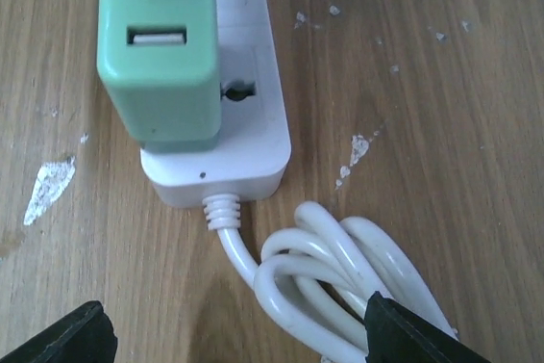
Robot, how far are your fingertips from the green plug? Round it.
7 cm
